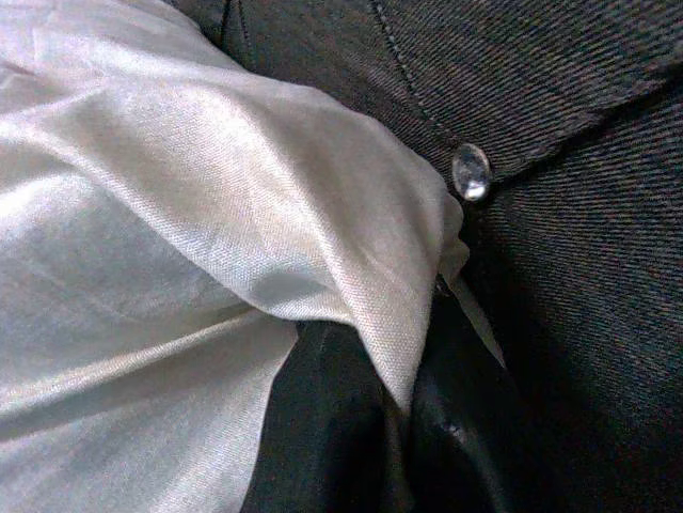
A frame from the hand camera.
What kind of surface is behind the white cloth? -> Dark, ribbed fabric with stitched seams
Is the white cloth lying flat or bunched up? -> It is bunched up and creased.
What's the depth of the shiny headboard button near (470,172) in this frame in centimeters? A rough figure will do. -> In this image, the depth of the shiny headboard button near (470,172) is roughly 10 cm.
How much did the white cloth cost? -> Can't tell from the photo.
